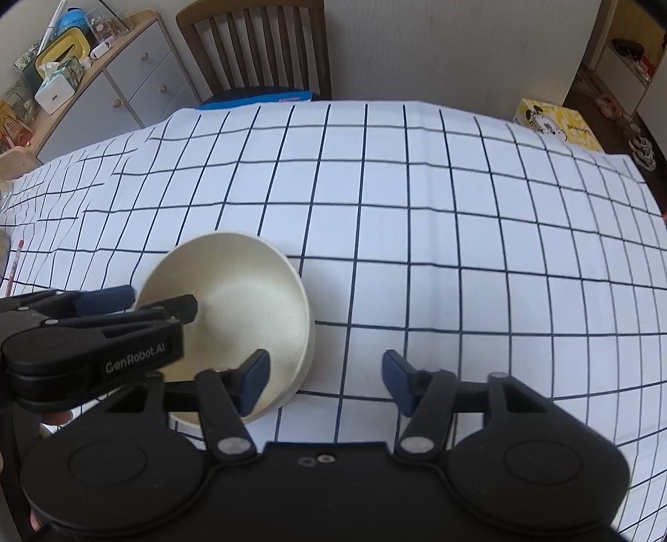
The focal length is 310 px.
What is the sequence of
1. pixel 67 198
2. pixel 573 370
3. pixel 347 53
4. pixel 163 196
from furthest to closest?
pixel 347 53 > pixel 67 198 > pixel 163 196 > pixel 573 370

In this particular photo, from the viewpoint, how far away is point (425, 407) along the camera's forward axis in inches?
2.85

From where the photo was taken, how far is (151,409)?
6.4cm

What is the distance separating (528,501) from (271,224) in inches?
9.26

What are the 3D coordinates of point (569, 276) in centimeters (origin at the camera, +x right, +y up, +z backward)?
(19.6, 0.6, -19.5)

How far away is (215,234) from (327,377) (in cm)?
11.2

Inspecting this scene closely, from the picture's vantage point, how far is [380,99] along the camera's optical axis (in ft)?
2.930

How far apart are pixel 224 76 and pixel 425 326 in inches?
39.39

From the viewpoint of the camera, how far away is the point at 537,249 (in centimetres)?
20.7

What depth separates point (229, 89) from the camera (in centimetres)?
83.4

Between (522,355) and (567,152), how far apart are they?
235 mm

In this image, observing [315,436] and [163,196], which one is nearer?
[315,436]

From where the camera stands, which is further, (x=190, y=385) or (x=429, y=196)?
(x=429, y=196)

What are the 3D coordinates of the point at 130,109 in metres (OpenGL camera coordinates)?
(-0.520, 0.462, -0.602)

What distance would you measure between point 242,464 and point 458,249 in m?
0.208

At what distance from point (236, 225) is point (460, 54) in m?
0.882

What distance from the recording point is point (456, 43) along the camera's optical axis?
629 millimetres

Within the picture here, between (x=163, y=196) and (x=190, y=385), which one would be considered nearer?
(x=190, y=385)

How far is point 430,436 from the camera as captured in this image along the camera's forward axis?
59 millimetres

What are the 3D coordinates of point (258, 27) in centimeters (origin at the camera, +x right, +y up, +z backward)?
(-19.4, 72.2, -63.8)

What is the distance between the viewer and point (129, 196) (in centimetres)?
27.5

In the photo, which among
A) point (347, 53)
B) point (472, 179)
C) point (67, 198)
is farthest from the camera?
point (347, 53)

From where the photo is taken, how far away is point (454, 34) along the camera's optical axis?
604 millimetres
